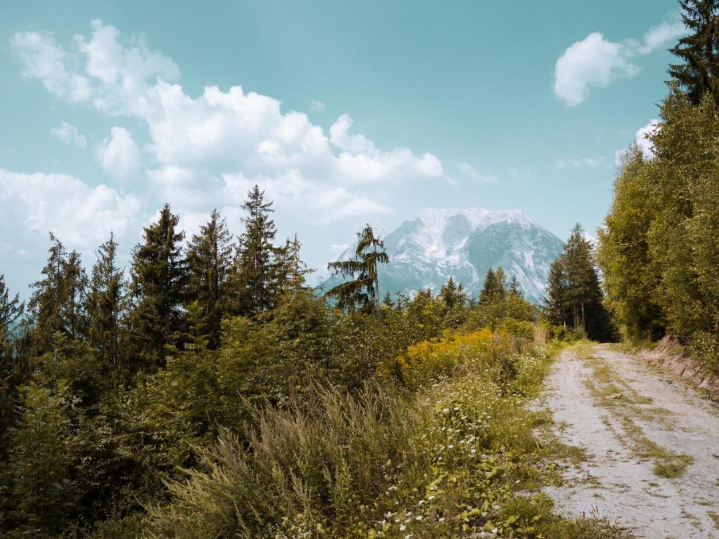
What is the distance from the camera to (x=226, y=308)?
2477cm

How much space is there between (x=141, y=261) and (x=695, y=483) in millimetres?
25546

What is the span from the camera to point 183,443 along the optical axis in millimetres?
8007

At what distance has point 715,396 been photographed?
10046 mm

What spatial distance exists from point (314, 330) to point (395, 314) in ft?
13.3

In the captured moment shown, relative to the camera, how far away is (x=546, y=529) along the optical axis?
3891 millimetres

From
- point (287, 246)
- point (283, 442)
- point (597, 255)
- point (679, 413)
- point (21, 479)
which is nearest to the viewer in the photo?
point (283, 442)

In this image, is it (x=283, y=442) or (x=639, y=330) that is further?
(x=639, y=330)

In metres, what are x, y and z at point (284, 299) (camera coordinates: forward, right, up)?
(10.19, -1.97, -0.80)

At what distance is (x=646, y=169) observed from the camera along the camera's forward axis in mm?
18908

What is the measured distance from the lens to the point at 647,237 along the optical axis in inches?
707

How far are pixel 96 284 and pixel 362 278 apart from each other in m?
20.3

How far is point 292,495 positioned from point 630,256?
2357 centimetres

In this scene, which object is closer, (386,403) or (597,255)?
(386,403)

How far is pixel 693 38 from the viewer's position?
19720 millimetres

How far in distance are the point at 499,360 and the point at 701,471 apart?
6939 mm

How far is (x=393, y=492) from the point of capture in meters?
5.08

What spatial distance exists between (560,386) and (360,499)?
27.7 ft

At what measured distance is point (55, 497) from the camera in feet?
23.3

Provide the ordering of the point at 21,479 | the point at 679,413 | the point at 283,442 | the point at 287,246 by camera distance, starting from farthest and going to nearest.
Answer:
the point at 287,246, the point at 679,413, the point at 21,479, the point at 283,442

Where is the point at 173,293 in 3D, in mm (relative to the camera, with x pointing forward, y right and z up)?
(24053, -11553, -1507)

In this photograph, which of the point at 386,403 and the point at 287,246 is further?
the point at 287,246

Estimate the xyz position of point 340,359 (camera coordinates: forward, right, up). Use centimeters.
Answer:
(904, -46, -209)
